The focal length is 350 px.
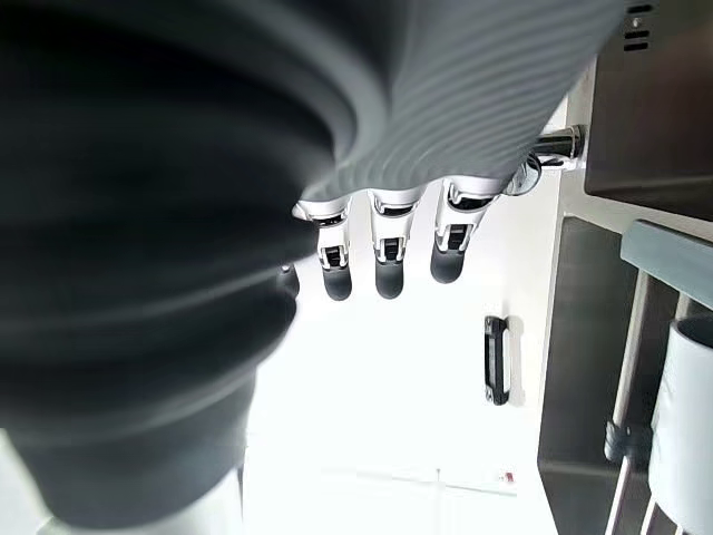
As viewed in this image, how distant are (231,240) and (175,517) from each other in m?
0.059

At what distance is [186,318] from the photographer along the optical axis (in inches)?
2.56

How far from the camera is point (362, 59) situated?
0.063 m

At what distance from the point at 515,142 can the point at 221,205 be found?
0.074 metres

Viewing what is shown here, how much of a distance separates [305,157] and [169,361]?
0.154ft

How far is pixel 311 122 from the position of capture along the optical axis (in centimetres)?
6.8

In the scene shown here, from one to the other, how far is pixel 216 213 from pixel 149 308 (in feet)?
0.067

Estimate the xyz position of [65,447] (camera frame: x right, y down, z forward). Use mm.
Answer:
(-49, 29, 62)

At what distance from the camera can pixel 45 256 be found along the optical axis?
2.08 inches

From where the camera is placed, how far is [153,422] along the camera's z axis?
2.60 inches

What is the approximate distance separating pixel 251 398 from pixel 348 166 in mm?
61

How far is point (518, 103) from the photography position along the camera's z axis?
3.13 inches

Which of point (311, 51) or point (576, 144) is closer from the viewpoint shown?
point (311, 51)

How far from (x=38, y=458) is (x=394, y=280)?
0.149m

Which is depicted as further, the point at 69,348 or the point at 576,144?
the point at 576,144

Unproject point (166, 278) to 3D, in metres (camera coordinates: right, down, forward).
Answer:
(-0.030, -0.001, 0.061)

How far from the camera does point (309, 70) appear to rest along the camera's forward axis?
6.0 cm

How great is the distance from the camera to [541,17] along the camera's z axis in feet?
0.206

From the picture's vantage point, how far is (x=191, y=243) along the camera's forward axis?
62 millimetres

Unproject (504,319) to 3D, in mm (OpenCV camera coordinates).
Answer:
(363, 76, 782)
